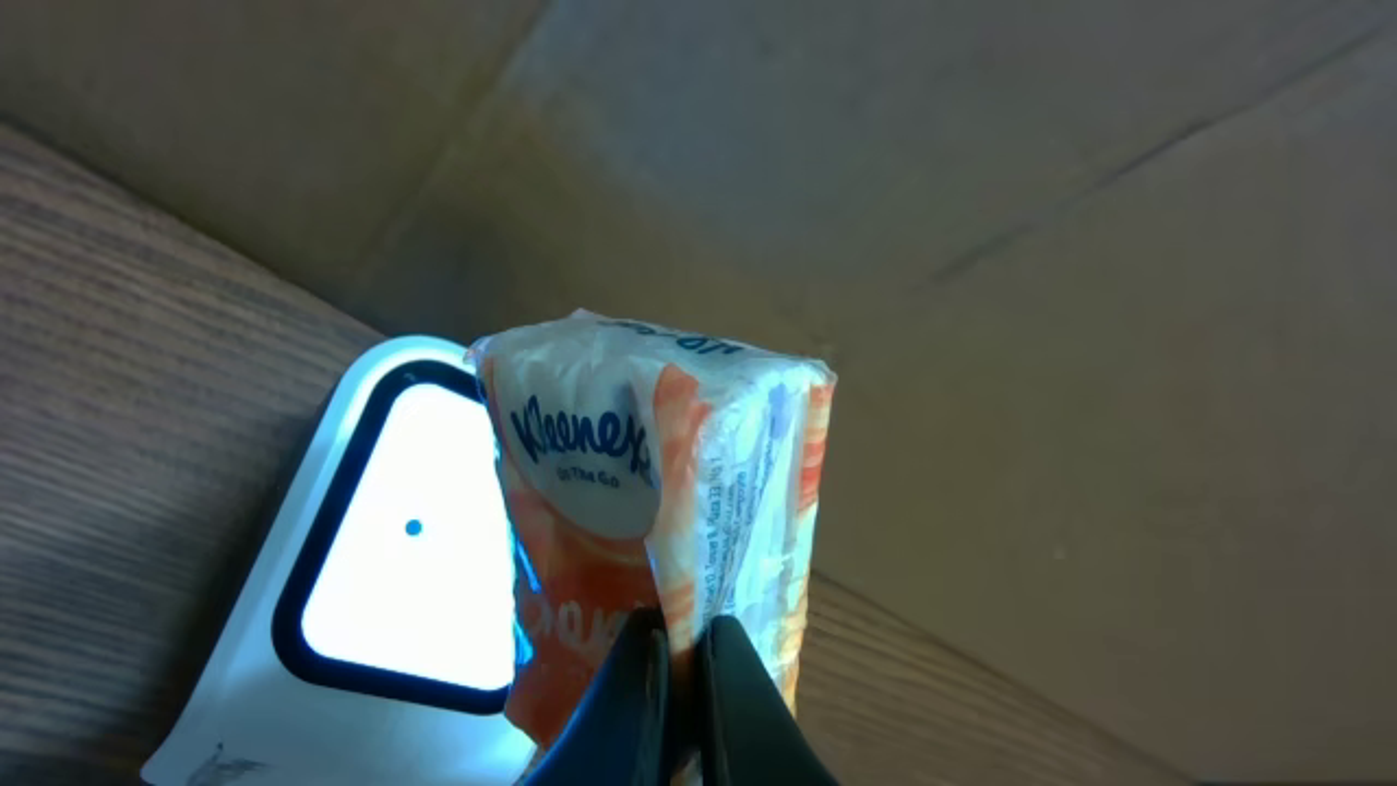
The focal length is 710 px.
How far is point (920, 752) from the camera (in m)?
0.381
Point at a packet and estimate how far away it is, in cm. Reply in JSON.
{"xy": [658, 422], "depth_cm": 8.6}
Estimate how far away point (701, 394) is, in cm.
8.6
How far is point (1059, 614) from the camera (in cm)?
40.1
